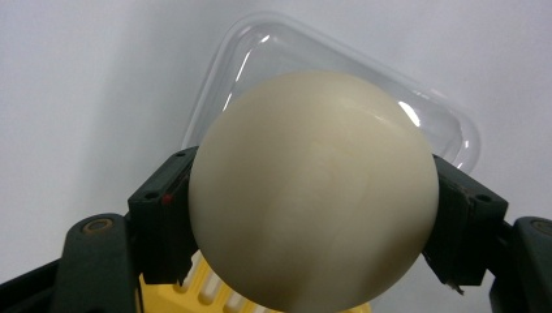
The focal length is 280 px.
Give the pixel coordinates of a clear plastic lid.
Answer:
(430, 123)

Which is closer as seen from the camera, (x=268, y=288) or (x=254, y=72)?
(x=268, y=288)

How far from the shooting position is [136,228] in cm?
7.0

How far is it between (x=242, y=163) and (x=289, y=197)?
0.58 inches

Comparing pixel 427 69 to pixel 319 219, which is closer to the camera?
pixel 319 219

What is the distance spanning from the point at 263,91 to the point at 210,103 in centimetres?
9.1

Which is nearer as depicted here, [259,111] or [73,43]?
[259,111]

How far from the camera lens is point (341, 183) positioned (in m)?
0.07

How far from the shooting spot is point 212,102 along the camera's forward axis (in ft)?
0.52

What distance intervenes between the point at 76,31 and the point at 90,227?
14.3cm

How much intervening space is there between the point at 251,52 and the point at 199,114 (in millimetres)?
45

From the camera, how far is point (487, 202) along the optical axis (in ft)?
0.22

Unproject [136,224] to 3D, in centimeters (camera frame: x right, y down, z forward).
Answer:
(-3.5, 1.7, 7.0)

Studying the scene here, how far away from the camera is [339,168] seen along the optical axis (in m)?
0.07

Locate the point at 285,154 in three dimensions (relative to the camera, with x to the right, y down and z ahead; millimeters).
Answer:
(2, -1, 69)

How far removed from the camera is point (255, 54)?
0.15 meters

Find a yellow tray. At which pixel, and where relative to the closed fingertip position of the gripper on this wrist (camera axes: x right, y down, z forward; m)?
(195,290), offset (-0.059, 0.075, 0.061)

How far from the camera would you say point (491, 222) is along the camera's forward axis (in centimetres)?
6.8

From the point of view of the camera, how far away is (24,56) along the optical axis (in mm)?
164
